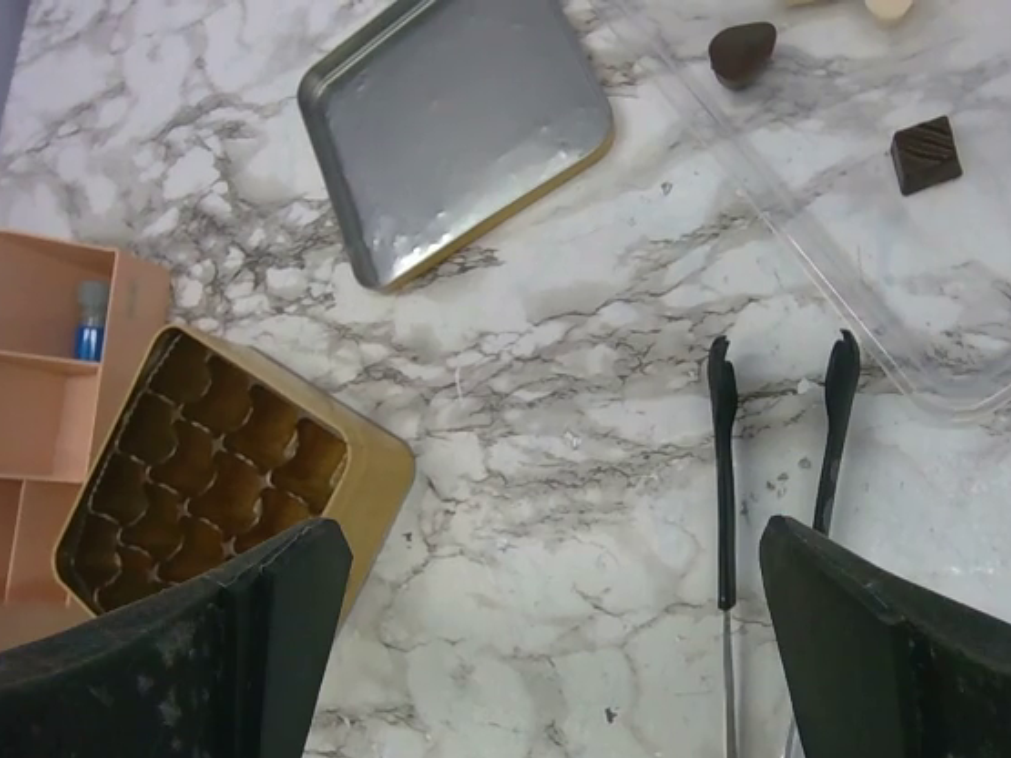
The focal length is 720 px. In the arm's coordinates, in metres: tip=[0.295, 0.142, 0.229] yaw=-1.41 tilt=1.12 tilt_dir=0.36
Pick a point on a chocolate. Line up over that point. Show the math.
Chocolate: at (924, 153)
Where the gripper would land: (734, 567)
Error right in the picture ≈ 0.099 m
Error up in the picture ≈ 0.182 m
Picture right, in the arm's axes = (cos(yaw), sin(yaw)) = (cos(-1.41), sin(-1.41)) = (0.160, -0.987)
Picture up, in the arm's axes = (-sin(yaw), cos(yaw)) = (0.987, 0.160)
Move = error right × picture right + error up × picture up = 0.099 × (0.160, -0.987) + 0.182 × (0.987, 0.160) = (0.195, -0.069) m
Goal = tip + move = (0.295, 0.142) + (0.195, -0.069) = (0.490, 0.073) m
Distance to move = √(0.195² + (-0.069)²) = 0.207 m
Already lined up (within 0.02 m)? 0.207 ≥ 0.02, so no
